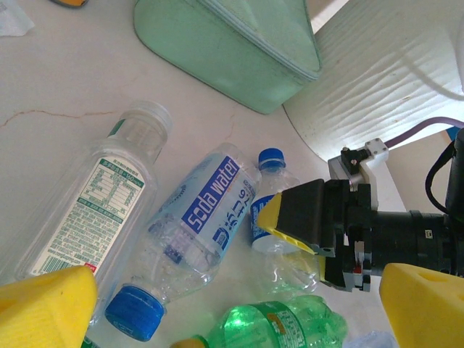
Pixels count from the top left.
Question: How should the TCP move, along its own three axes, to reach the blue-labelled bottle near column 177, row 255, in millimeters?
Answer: Left by 37 mm, down by 54 mm, forward by 71 mm.

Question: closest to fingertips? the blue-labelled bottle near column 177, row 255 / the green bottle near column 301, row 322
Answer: The blue-labelled bottle.

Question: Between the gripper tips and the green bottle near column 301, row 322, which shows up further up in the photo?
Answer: The gripper tips.

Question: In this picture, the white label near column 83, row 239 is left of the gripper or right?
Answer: Left.

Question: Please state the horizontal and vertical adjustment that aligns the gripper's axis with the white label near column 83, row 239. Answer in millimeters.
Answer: Left by 78 mm, down by 20 mm.

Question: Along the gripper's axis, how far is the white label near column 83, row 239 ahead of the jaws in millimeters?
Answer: 45 mm.

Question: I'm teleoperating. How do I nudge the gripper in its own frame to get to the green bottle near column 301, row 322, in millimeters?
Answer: Right by 52 mm, down by 128 mm, forward by 80 mm.

